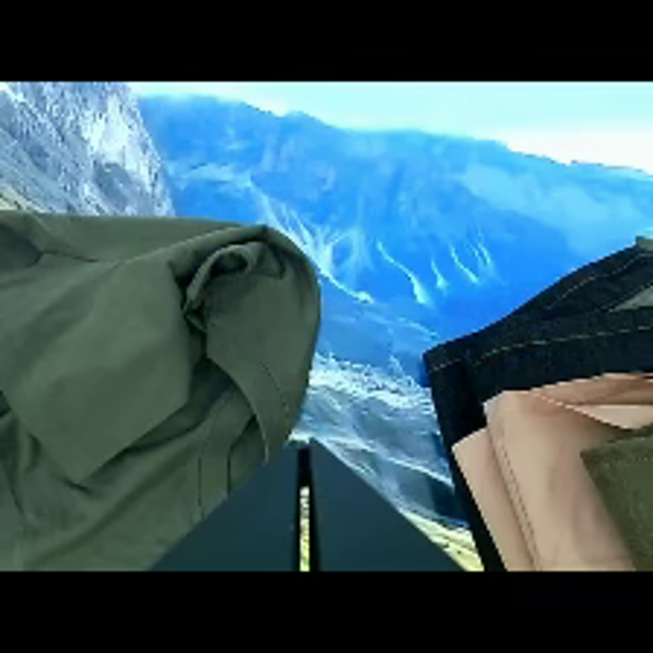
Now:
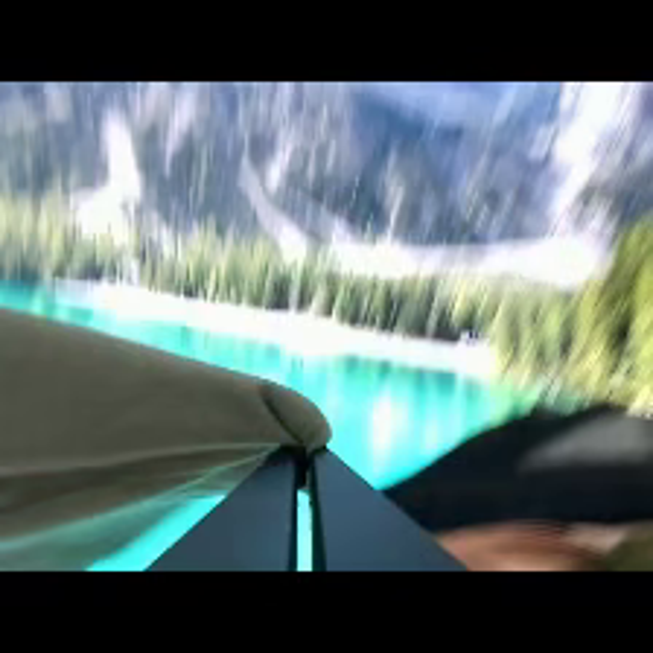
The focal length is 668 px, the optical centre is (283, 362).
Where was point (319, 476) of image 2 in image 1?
on the gripper
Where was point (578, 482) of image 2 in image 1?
out of view
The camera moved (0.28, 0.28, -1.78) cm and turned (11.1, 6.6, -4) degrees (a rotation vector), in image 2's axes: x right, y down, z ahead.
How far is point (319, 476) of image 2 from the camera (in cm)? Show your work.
Match in image 1: it moves with the camera, so can't triangulate
Depth by eye ≈ 13.9 cm
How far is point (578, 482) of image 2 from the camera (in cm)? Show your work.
Match in image 1: out of view, so can't triangulate
Depth by eye ≈ 48.4 cm
